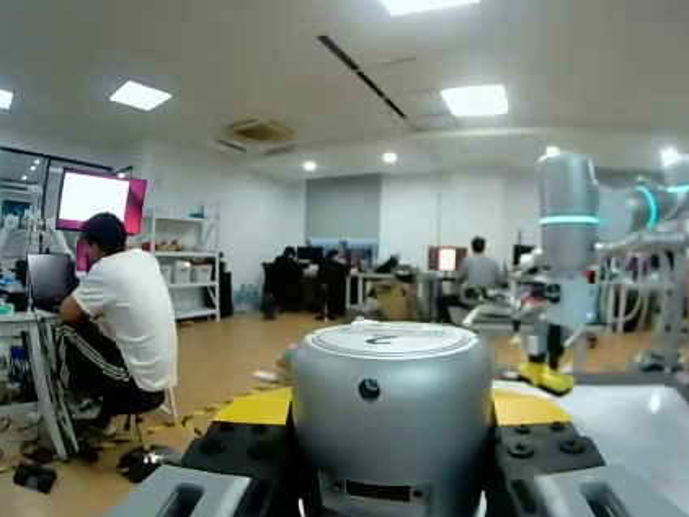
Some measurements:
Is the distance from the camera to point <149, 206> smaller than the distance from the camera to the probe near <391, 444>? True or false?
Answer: false
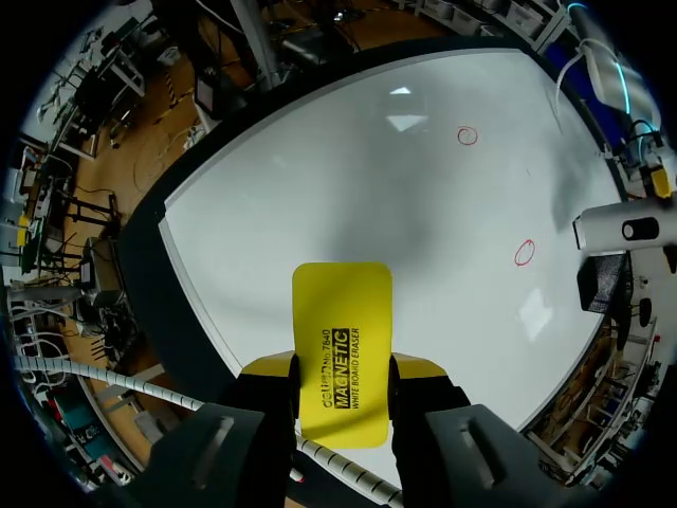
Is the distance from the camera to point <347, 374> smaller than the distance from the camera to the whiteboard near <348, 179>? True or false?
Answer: true
